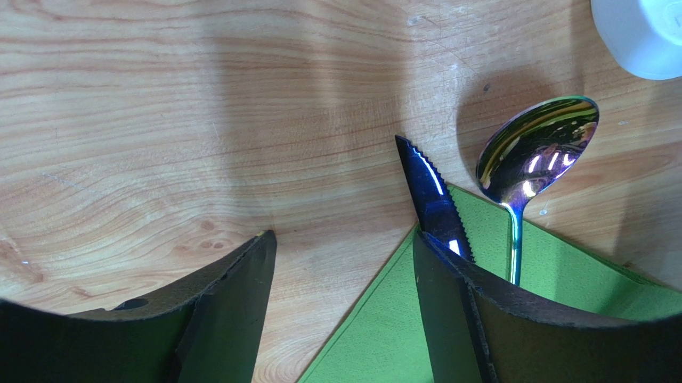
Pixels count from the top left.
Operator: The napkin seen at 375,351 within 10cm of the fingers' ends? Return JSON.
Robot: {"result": true}
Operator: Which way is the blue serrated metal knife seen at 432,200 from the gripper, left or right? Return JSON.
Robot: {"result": "right"}
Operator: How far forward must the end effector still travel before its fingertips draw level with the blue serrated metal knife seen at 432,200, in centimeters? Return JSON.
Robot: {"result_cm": 0.9}
